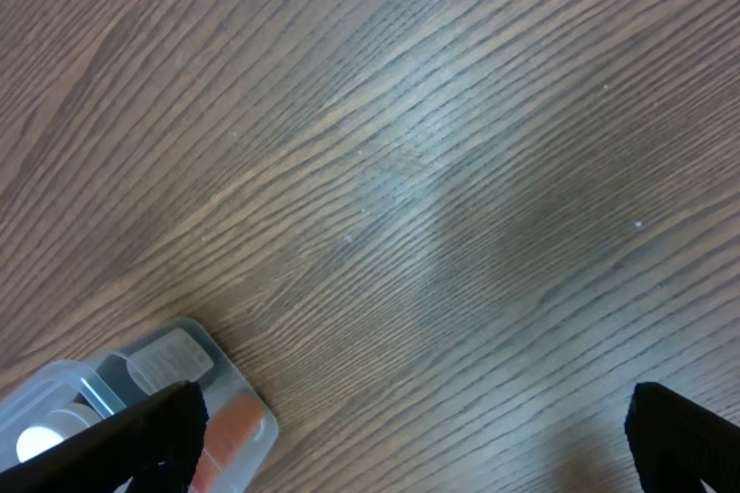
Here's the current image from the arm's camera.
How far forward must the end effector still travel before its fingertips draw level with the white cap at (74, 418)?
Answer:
9cm
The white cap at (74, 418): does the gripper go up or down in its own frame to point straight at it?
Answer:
down
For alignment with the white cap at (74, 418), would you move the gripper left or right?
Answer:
left
